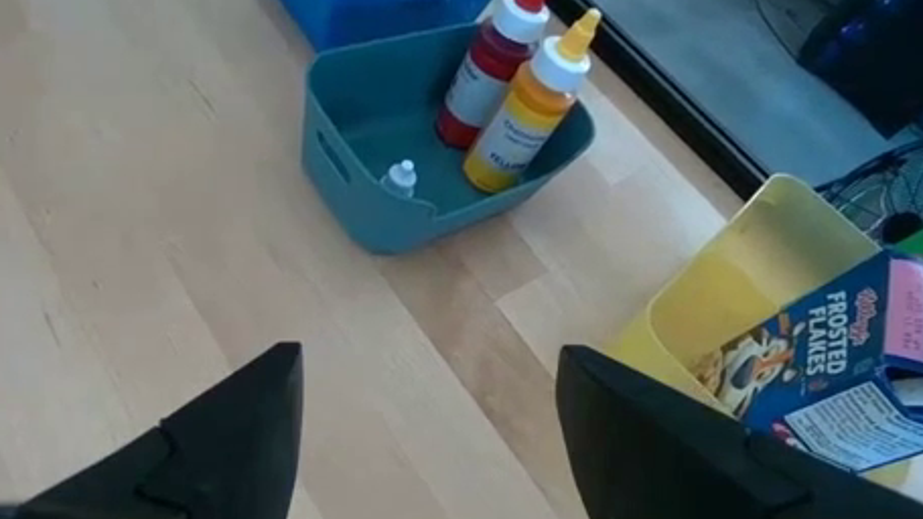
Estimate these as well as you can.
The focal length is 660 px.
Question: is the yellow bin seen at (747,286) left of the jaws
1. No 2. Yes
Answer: 1.

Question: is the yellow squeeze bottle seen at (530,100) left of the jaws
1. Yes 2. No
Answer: 2.

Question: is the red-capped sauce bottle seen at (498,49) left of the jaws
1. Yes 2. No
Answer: 2.

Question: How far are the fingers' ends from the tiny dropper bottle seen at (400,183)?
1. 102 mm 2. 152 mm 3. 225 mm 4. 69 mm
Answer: 3.

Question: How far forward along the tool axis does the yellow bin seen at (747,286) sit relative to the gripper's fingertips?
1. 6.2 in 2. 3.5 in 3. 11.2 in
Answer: 3.

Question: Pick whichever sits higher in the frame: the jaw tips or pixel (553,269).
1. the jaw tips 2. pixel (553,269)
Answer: 2.

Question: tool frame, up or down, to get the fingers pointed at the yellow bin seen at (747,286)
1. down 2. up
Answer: 1.

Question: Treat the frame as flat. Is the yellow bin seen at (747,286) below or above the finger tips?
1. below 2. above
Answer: 2.

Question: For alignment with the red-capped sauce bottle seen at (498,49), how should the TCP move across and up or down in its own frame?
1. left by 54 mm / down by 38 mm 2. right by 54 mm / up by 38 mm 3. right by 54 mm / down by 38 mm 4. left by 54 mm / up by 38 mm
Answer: 2.

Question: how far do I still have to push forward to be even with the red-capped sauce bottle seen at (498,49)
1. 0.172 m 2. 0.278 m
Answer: 2.

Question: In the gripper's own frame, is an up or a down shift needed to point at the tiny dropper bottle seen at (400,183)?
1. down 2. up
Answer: 1.

